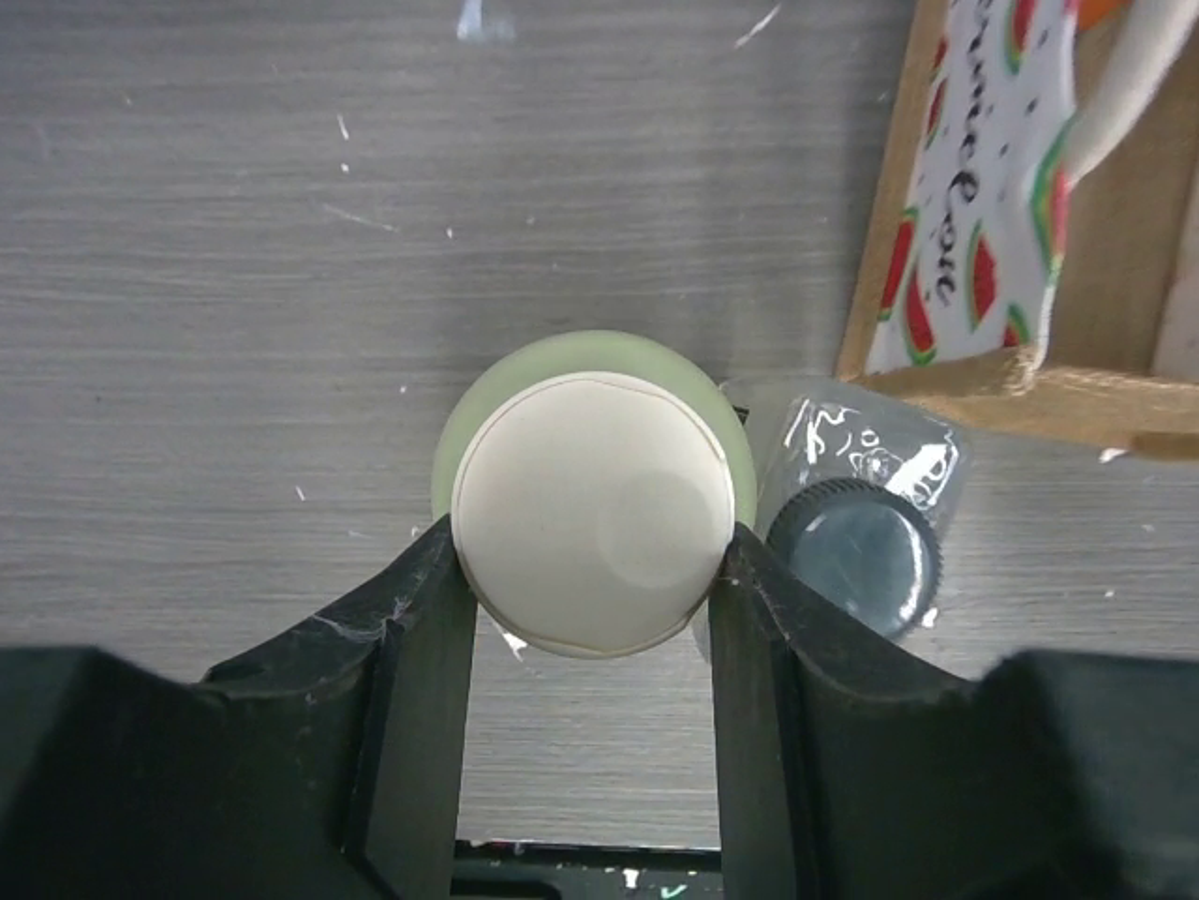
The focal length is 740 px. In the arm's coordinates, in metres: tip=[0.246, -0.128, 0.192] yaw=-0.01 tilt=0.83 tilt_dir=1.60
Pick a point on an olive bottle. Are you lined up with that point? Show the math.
Olive bottle: pixel (591, 509)
Spot straight below the gripper: (588, 536)
Gap right in the picture ≈ 0.002 m
Gap up in the picture ≈ 0.008 m
Picture right, in the arm's axes = (cos(yaw), sin(yaw)) = (cos(-0.01), sin(-0.01)) = (1.000, -0.010)
Picture up, in the arm's axes = (-sin(yaw), cos(yaw)) = (0.010, 1.000)
Move = gap right * picture right + gap up * picture up = 0.002 * (1.000, -0.010) + 0.008 * (0.010, 1.000) = (0.002, 0.008) m
Target = tip + move = (0.246, -0.128) + (0.002, 0.008) = (0.248, -0.120) m
Length of the move = sqrt(0.002^2 + 0.008^2) = 0.008 m
Lined up (within 0.02 m)? 0.008 < 0.02, so yes
